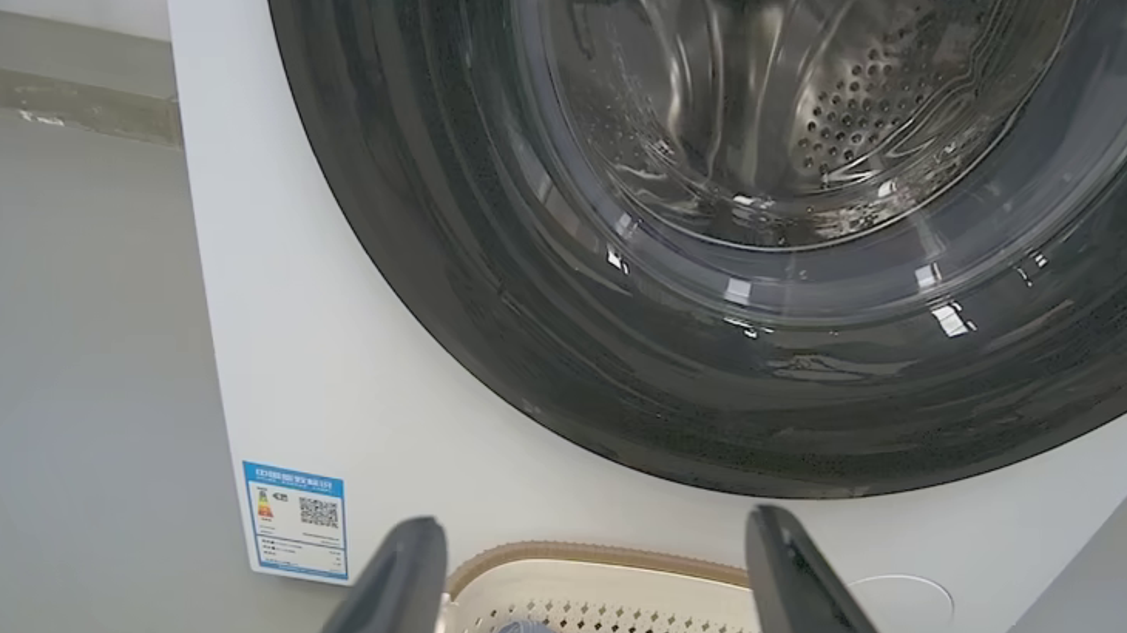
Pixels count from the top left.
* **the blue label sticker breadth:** 2.6 in
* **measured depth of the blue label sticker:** 19.6 in
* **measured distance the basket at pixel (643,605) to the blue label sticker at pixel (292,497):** 9.4 in
